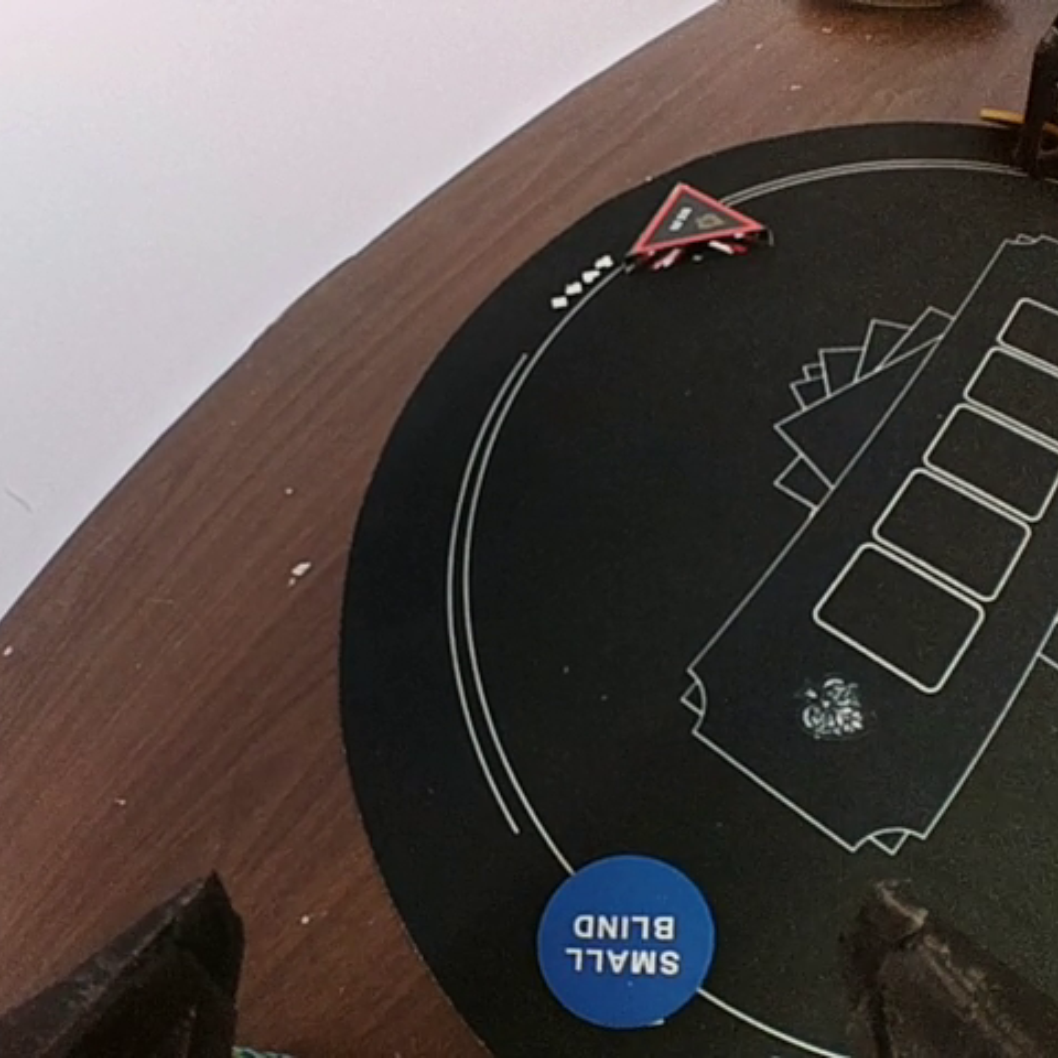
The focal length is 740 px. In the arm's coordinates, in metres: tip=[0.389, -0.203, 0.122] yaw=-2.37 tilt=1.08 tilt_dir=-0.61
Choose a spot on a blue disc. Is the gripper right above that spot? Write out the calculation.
Blue disc: at (629, 924)
Going straight down, the gripper lands at: (673, 967)
Error right in the picture ≈ -0.012 m
Error up in the picture ≈ 0.013 m
Picture right, in the arm's axes = (cos(yaw), sin(yaw)) = (cos(-2.37), sin(-2.37)) = (-0.717, -0.697)
Picture up, in the arm's axes = (-sin(yaw), cos(yaw)) = (0.697, -0.717)
Move = error right × picture right + error up × picture up = -0.012 × (-0.717, -0.697) + 0.013 × (0.697, -0.717) = (0.018, -0.001) m
Goal = tip + move = (0.389, -0.203) + (0.018, -0.001) = (0.407, -0.204) m
Length of the move = √(0.018² + (-0.001)²) = 0.018 m
Lined up (within 0.02 m)? 0.018 < 0.02, so yes
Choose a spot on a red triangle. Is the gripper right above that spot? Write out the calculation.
Red triangle: at (673, 230)
Going straight down, the gripper lands at: (673, 967)
Error right in the picture ≈ 0.035 m
Error up in the picture ≈ 0.298 m
Picture right, in the arm's axes = (cos(yaw), sin(yaw)) = (cos(-2.37), sin(-2.37)) = (-0.717, -0.697)
Picture up, in the arm's axes = (-sin(yaw), cos(yaw)) = (0.697, -0.717)
Move = error right × picture right + error up × picture up = 0.035 × (-0.717, -0.697) + 0.298 × (0.697, -0.717) = (0.183, -0.238) m
Goal = tip + move = (0.389, -0.203) + (0.183, -0.238) = (0.572, -0.441) m
Length of the move = √(0.183² + (-0.238)²) = 0.300 m
Lined up (within 0.02 m)? 0.300 ≥ 0.02, so no
